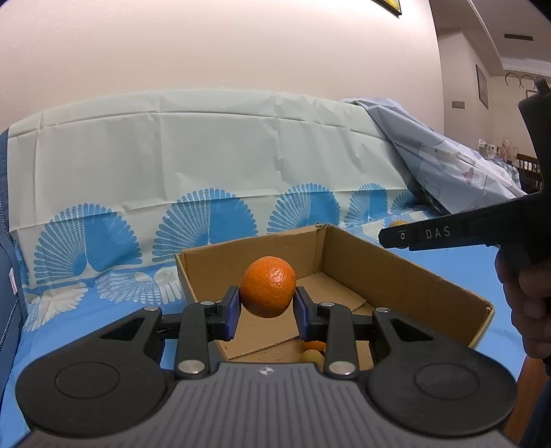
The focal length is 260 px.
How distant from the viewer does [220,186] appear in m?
0.62

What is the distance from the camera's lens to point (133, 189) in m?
0.51

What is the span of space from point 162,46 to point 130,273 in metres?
0.66

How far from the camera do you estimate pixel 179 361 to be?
0.06 meters

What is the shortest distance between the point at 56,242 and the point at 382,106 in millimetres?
1148

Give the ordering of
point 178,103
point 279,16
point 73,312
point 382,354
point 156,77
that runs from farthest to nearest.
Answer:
point 279,16
point 156,77
point 178,103
point 73,312
point 382,354

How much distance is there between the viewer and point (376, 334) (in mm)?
85

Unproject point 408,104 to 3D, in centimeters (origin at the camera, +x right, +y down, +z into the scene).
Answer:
(84.4, -76.3, 124.3)

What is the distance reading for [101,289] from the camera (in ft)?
1.52

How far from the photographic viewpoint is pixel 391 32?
105.6 cm

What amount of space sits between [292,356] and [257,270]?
220 millimetres

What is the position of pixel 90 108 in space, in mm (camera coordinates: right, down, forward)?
(-410, -282, 434)

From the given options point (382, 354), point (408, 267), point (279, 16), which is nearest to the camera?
point (382, 354)

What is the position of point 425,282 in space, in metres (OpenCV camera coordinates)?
(0.218, 0.072, 0.304)

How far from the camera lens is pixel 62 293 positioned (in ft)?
1.39

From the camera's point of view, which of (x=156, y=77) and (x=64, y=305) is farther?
(x=156, y=77)

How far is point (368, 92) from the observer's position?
104.3 cm

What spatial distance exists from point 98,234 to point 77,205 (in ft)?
0.27

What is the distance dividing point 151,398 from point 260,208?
64.2 centimetres

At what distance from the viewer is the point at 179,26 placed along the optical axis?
1.897 ft

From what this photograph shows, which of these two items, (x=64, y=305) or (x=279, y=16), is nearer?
(x=64, y=305)

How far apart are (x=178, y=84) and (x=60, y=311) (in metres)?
0.68

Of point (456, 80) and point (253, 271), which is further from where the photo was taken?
point (456, 80)
